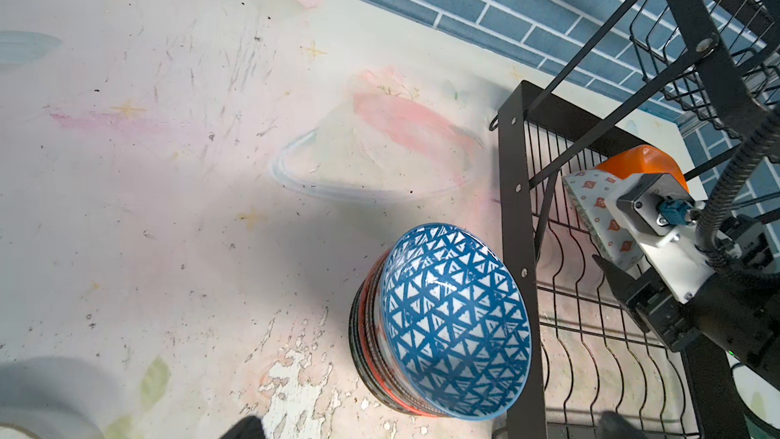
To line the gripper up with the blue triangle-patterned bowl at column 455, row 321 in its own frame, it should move 2.4 centimeters right and 8.7 centimeters down.
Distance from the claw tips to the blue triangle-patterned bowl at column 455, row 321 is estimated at 17.0 centimeters.
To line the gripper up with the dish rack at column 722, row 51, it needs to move 19.0 centimeters right.
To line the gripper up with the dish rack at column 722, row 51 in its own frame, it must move 8.8 centimeters up.
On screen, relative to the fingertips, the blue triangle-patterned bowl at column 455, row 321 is higher.
